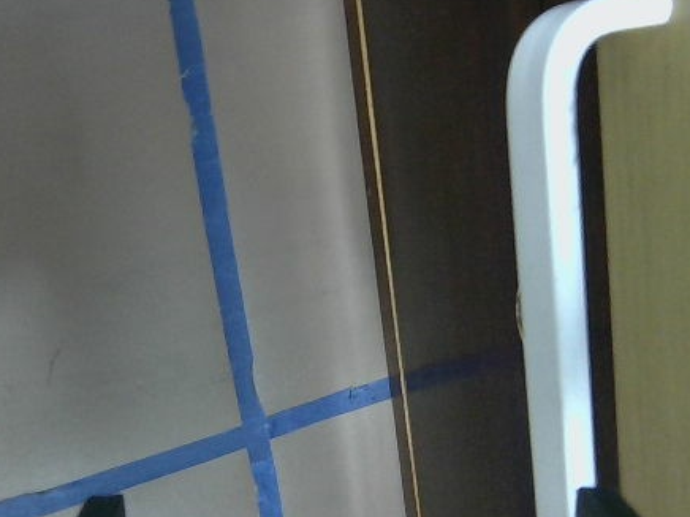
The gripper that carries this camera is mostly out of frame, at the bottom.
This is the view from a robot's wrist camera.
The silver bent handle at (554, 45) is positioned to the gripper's right.
